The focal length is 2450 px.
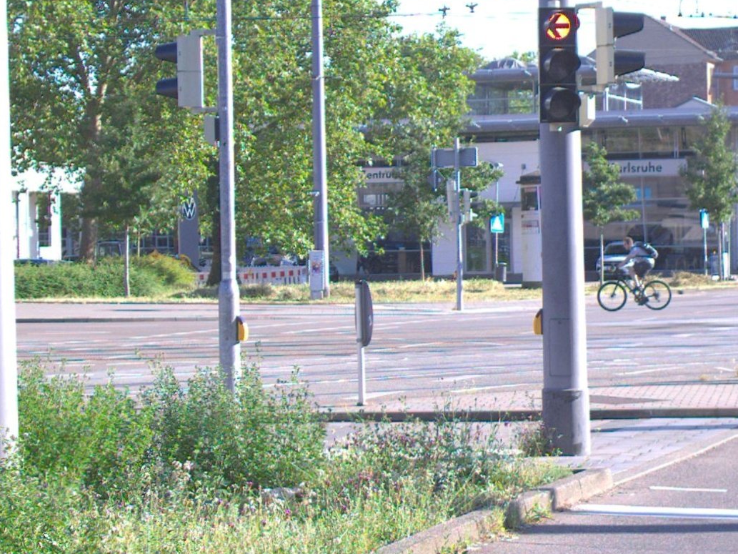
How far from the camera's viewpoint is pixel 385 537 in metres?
11.0

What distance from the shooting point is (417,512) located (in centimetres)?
1154

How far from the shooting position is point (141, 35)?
262 feet

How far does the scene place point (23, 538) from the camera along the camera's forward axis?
8.97m

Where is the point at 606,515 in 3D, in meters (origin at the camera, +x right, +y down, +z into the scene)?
(1.33, 1.32, 13.71)

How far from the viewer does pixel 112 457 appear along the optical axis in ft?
43.6

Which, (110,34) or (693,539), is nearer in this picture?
(693,539)

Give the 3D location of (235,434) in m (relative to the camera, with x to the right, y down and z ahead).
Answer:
(-0.76, 0.89, 13.90)

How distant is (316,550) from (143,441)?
3.67 metres

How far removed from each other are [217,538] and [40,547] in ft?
7.12

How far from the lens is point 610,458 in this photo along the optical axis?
56.3 feet

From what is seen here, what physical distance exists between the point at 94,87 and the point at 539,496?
66496mm

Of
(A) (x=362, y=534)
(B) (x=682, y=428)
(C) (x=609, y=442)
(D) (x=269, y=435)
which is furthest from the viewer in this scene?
(B) (x=682, y=428)

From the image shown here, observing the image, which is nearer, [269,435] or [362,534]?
[362,534]

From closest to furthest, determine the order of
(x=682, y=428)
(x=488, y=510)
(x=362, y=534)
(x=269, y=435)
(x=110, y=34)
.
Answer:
1. (x=362, y=534)
2. (x=488, y=510)
3. (x=269, y=435)
4. (x=682, y=428)
5. (x=110, y=34)

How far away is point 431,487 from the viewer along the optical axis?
12.2 m

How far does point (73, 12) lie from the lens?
7583 centimetres

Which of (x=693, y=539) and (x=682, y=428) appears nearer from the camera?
(x=693, y=539)

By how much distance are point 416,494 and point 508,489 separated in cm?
239

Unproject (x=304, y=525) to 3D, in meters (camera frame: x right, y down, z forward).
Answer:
(-0.32, 1.24, 12.31)

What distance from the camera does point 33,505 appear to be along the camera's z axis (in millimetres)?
8816

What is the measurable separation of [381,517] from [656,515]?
2.63 m

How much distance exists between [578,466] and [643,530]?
3630 millimetres
